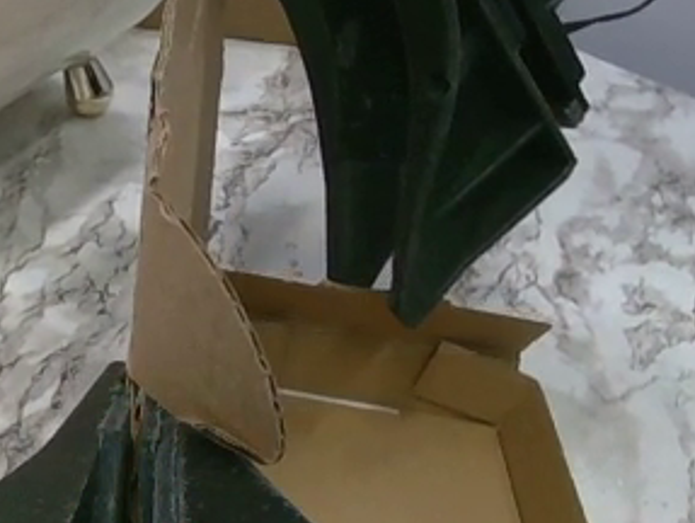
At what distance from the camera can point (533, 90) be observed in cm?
31.4

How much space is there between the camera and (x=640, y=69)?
77.0 cm

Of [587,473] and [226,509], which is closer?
[226,509]

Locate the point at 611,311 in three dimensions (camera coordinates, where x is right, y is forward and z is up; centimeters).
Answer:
(12.4, 47.8, -2.4)

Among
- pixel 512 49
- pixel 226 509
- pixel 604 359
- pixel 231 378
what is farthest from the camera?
pixel 604 359

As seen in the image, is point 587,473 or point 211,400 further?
point 587,473

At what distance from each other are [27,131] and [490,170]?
0.250 metres

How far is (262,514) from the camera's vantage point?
0.282 feet

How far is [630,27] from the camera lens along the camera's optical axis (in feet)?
2.485

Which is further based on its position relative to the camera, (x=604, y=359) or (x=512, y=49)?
(x=604, y=359)

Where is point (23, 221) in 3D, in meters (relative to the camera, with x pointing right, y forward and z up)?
(-0.144, 0.407, 0.018)

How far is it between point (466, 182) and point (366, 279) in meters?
0.052

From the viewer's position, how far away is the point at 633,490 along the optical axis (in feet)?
1.269

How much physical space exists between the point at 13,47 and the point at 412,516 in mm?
223

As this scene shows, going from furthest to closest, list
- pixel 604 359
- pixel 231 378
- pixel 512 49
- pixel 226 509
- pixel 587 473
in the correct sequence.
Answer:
pixel 604 359, pixel 587 473, pixel 512 49, pixel 231 378, pixel 226 509

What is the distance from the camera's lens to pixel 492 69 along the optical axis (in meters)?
0.309

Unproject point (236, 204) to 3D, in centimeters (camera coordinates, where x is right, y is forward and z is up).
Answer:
(-5.5, 46.2, 2.8)

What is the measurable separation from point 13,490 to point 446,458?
11.47 inches

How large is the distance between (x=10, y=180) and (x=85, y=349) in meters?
0.114

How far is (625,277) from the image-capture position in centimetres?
50.5

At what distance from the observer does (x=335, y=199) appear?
34.0 centimetres

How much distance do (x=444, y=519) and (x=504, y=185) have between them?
4.68 inches

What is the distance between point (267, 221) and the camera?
0.459 m
